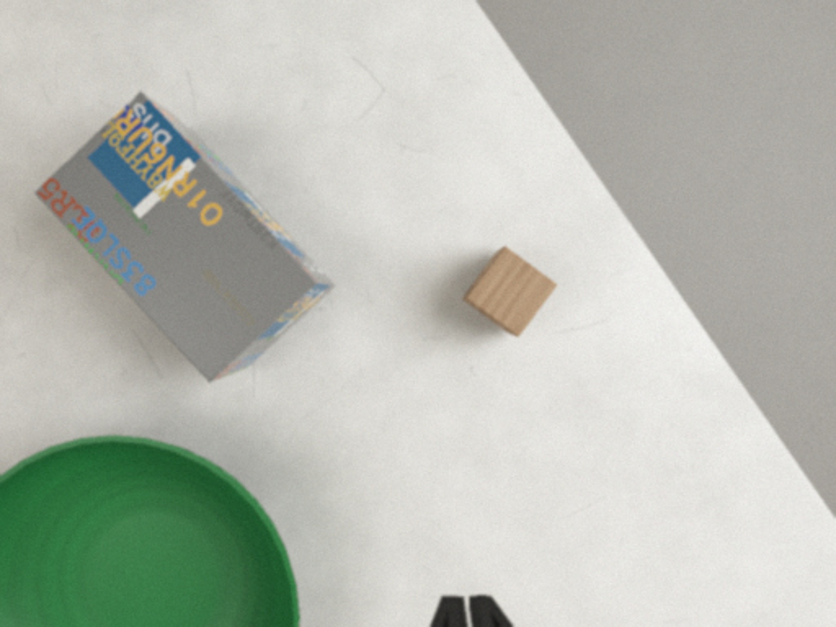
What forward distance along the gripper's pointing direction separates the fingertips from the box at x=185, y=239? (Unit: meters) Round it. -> Around 0.10 m
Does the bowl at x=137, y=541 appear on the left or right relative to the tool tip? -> Left
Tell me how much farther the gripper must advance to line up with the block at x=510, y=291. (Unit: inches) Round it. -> Around 5 in
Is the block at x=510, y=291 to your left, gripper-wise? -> No
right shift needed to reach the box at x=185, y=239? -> No
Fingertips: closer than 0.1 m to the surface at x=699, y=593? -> No
